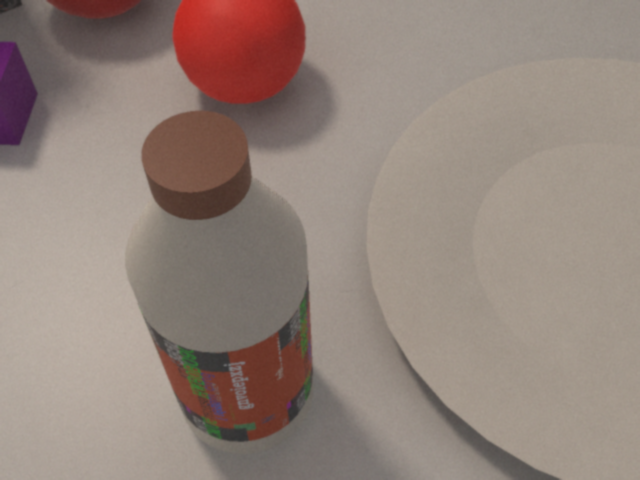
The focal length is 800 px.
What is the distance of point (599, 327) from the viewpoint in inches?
14.70

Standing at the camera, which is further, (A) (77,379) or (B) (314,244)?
(B) (314,244)

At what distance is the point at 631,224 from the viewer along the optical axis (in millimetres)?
406

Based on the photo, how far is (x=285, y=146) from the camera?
443 mm

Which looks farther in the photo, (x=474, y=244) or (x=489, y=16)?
(x=489, y=16)

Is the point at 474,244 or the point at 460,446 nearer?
the point at 460,446

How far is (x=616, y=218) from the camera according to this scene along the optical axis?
16.06 inches

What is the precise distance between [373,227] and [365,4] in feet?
0.602

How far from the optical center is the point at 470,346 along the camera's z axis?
1.185 feet

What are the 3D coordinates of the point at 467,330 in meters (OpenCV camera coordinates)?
(0.067, 0.041, 0.367)

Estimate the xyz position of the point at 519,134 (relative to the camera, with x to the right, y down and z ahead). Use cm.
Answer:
(10.8, -5.7, 43.5)

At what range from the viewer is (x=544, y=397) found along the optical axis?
1.141 ft

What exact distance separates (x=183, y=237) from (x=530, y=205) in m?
0.232

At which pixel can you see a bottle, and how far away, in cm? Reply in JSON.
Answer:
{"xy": [223, 285], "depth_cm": 24.4}

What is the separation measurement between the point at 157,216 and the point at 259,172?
195 mm

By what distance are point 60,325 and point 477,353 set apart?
19.6cm

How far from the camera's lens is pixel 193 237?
9.26 inches

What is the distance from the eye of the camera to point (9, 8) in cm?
50.7
